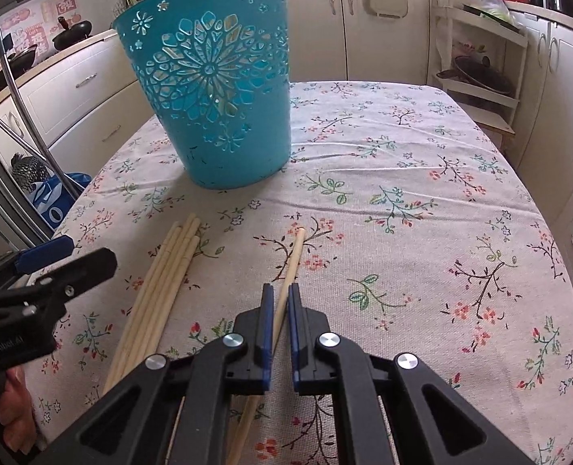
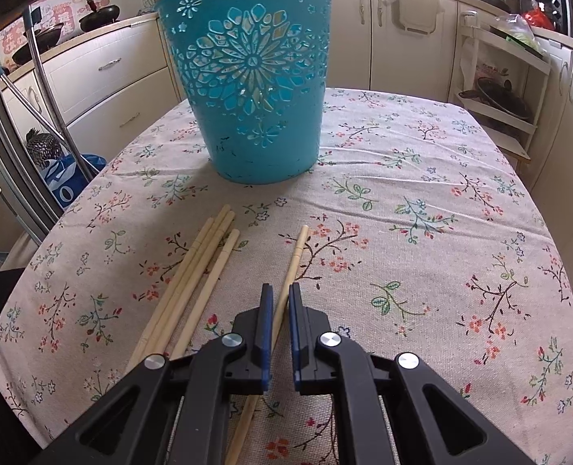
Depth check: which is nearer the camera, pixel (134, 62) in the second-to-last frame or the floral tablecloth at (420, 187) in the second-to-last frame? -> Pixel (134, 62) in the second-to-last frame
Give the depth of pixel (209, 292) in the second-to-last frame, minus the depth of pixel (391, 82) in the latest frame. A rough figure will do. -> -29 inches
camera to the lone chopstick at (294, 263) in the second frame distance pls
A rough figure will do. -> 6 inches
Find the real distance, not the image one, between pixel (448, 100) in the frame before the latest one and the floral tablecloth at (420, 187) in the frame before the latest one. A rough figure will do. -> 9 inches
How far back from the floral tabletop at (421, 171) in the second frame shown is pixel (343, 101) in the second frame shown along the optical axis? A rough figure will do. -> 5 inches
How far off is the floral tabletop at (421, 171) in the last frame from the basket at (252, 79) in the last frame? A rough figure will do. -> 6 inches
